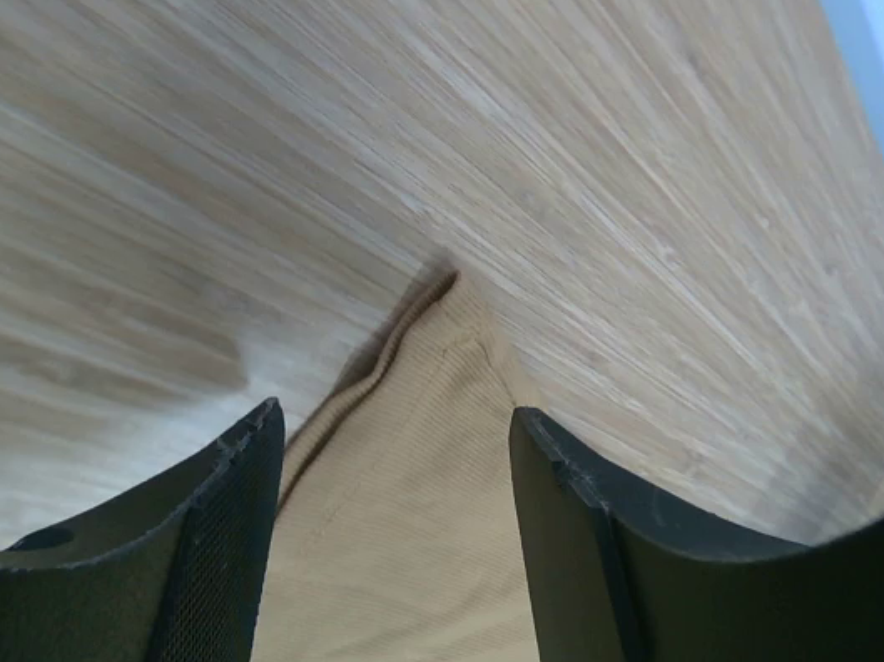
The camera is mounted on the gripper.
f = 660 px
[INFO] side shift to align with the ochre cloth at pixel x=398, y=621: left by 0.3cm
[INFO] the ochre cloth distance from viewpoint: 22.1cm
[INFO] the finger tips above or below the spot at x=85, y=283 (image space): below
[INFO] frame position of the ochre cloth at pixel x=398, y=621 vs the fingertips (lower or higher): lower
